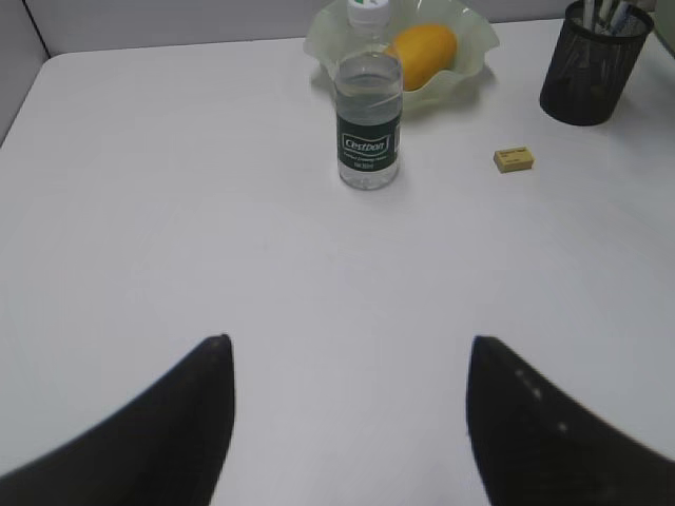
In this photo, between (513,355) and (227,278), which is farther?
(227,278)

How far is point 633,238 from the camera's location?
1.441 ft

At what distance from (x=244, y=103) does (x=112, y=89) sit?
0.16m

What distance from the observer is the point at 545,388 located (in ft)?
0.30

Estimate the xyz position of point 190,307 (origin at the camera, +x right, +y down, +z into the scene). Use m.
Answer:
(-0.115, 0.055, 0.399)

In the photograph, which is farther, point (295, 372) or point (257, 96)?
point (257, 96)

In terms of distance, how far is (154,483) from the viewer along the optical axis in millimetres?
76

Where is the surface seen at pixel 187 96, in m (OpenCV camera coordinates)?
(-0.177, -0.162, 0.604)

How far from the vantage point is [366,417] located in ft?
1.10

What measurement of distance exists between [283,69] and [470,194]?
301 millimetres

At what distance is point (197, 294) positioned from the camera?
408 mm

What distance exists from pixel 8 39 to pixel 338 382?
1.783 feet

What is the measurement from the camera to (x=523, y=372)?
0.10m

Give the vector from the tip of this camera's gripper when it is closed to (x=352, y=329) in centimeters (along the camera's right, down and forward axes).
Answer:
(0.7, 3.7, 26.2)

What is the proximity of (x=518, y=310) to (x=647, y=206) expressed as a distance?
0.589 feet

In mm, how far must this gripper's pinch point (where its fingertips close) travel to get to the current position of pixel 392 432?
230

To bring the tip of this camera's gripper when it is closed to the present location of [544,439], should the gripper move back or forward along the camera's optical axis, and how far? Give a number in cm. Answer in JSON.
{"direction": "back", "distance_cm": 4.1}

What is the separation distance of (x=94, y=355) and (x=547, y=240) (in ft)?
1.20

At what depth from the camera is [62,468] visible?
0.07 m

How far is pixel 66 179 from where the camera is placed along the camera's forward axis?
19.83 inches

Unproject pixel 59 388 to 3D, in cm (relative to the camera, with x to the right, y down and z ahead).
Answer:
(-19.1, 10.4, 35.6)

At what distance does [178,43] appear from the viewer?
0.68m

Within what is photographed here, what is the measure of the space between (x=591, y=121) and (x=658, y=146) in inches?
2.67

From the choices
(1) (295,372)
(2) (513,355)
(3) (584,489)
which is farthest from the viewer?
(1) (295,372)

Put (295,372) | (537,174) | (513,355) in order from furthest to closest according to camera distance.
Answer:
(537,174)
(295,372)
(513,355)

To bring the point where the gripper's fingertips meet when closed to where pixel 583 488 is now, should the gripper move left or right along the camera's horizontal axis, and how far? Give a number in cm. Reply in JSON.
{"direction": "right", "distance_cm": 2.9}

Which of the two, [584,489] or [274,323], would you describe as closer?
[584,489]
